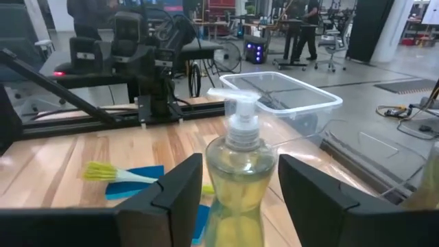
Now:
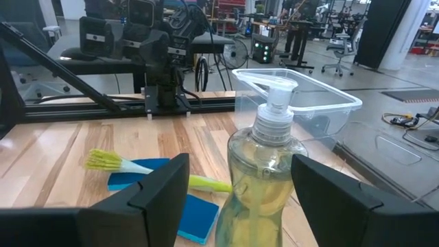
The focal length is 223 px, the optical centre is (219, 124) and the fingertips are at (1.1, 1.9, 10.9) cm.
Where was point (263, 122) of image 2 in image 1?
[233, 131]
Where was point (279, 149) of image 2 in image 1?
[250, 154]
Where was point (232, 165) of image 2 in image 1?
[211, 171]
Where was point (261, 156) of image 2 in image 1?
[236, 161]
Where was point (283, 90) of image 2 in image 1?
[248, 102]
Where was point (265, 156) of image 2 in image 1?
[240, 161]
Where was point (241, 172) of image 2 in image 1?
[219, 177]
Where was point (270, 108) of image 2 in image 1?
[239, 119]
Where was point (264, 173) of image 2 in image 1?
[238, 176]
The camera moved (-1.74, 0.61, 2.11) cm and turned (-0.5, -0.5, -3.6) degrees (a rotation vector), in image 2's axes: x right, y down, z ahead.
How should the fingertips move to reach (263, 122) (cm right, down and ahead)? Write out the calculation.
Same point in image 1: (233, 131)
Lens distortion: small
Corrected for the turn = (233, 131) rotated by (0.5, 0.5, 3.6) degrees = (235, 130)
Shift in x = 235 - 263 = -28 px
Pixels from centre = 235 - 219 = 16 px
Depth = (focal length · move right - pixels from centre · move ahead) / shift = (223 · (-1.74) - 16 · 2.11) / (-28) = (-388.02 - 33.76) / (-28) = -421.78 / (-28) = 15.1 cm
Right of the camera = (x - centre x) · depth / focal length = (263 - 219) · 15.1 / 223 = 3.0 cm
Down from the camera = (y - centre y) · depth / focal length = (122 - 124) · 15.1 / 223 = -0.1 cm
From the fingertips = (right, down, depth) - fingertips = (3.0, -0.1, 15.1) - (1.1, 1.9, 10.9) = (1.9, -2.0, 4.2) cm
Would the fingertips close on that exact spot? no
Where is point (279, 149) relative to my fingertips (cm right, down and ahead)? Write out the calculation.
Same point in image 1: (250, 154)
Lens distortion: small
Corrected for the turn = (250, 154) rotated by (0.5, 0.5, 3.6) degrees = (250, 154)
Shift in x = 250 - 279 = -29 px
Pixels from centre = 250 - 219 = 31 px
Depth = (focal length · move right - pixels from centre · move ahead) / shift = (223 · (-1.74) - 31 · 2.11) / (-29) = (-388.02 - 65.41) / (-29) = -453.43 / (-29) = 15.6 cm
Right of the camera = (x - centre x) · depth / focal length = (279 - 219) · 15.6 / 223 = 4.2 cm
Down from the camera = (y - centre y) · depth / focal length = (149 - 124) · 15.6 / 223 = 1.7 cm
From the fingertips = (right, down, depth) - fingertips = (4.2, 1.7, 15.6) - (1.1, 1.9, 10.9) = (3.1, -0.2, 4.7) cm
Would the fingertips close on that exact spot? no
